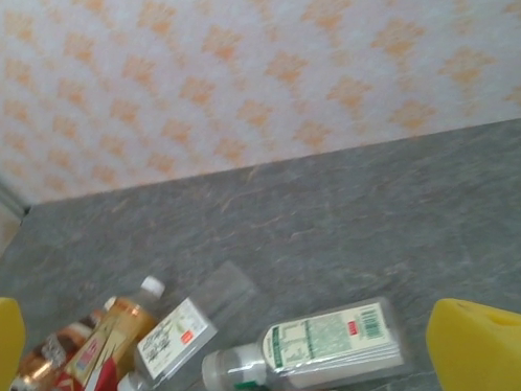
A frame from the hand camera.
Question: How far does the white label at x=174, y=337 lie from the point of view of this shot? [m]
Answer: Depth: 0.465 m.

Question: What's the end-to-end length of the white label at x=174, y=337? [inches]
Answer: Probably 3.3 in.

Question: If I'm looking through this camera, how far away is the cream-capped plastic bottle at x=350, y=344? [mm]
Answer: Estimated at 363 mm.

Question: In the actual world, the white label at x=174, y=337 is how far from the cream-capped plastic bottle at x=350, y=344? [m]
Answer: I get 0.202 m.

